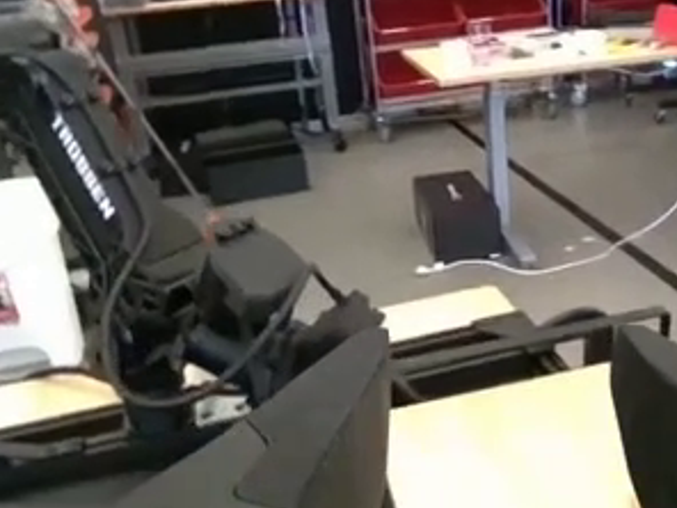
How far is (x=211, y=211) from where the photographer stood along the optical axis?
3851 millimetres

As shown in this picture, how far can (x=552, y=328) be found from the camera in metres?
0.728

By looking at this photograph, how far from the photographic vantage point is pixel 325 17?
441.3cm

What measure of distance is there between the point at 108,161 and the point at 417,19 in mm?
4148

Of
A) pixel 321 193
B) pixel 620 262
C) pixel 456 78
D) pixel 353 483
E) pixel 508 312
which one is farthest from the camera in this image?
pixel 321 193

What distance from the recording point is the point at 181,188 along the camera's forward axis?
3.995m

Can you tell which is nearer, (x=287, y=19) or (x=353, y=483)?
(x=353, y=483)

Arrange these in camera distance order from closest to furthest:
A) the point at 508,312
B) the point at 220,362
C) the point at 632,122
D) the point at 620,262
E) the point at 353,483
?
the point at 353,483, the point at 220,362, the point at 508,312, the point at 620,262, the point at 632,122

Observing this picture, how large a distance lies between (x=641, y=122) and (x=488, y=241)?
1.981 m

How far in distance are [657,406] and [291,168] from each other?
3.815 meters

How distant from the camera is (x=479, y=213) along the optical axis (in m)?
2.879

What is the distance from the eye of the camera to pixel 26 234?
2316 millimetres

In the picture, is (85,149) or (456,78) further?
(456,78)

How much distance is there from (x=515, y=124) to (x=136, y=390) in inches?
164.54

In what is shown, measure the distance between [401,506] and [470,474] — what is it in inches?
1.64

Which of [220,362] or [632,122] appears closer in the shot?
[220,362]

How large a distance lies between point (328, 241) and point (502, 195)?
0.795m

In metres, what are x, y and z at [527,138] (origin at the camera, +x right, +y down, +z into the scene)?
(1.125, -0.685, 4.268)

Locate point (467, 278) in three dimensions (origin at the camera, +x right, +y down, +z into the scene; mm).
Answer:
(497, 90, 2777)

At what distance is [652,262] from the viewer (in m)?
2.693

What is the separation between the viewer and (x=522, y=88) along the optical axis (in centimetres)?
486.5

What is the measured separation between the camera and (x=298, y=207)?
3.711 metres

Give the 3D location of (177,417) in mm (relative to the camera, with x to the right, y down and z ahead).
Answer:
(-141, 146, 688)
